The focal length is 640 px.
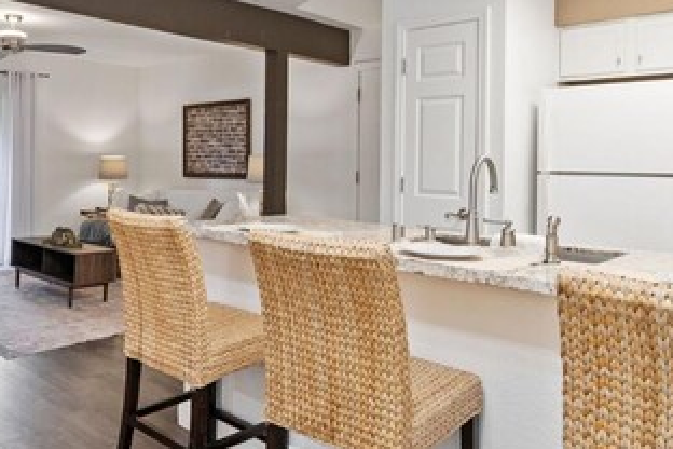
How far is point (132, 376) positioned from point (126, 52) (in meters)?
5.37

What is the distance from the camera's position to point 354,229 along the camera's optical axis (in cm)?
279

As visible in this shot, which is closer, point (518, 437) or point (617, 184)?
point (518, 437)

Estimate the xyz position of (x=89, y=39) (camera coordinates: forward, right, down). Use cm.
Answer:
(603, -252, -187)

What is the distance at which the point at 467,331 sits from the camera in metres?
2.01

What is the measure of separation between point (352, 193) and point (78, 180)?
11.3 feet

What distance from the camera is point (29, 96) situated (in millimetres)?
6548

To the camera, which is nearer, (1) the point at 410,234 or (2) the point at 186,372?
(2) the point at 186,372

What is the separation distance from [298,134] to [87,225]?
7.56ft

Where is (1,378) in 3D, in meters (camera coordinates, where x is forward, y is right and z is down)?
(3.37, -1.86, 0.85)

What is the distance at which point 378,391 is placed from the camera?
1624 mm

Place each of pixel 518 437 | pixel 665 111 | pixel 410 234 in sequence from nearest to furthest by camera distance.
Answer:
pixel 518 437
pixel 410 234
pixel 665 111

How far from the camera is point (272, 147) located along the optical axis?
15.6ft

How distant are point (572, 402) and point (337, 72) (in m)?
5.19

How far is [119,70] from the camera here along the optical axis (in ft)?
25.1

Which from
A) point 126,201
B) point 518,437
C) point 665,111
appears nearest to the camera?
point 518,437

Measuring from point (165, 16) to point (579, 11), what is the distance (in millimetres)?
2559

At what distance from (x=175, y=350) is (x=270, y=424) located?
0.47 meters

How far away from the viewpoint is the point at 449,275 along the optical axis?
72.0 inches

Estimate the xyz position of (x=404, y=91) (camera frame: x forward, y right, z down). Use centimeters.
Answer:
(395, 40, -83)

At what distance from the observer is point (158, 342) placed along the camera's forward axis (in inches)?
86.0

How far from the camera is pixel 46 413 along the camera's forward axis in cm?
297

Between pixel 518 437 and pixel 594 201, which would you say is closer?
pixel 518 437
